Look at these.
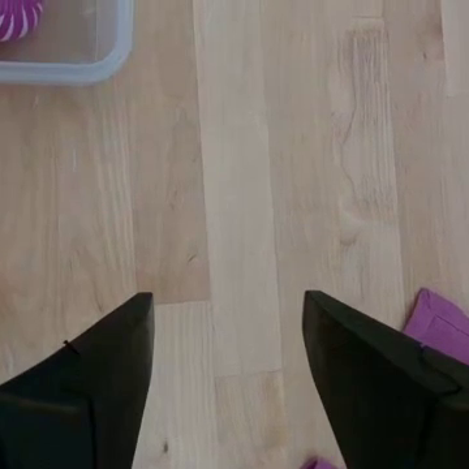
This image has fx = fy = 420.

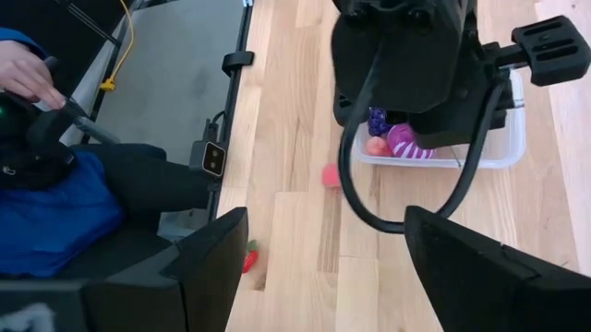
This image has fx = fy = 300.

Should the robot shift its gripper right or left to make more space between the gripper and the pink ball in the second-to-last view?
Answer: Right.
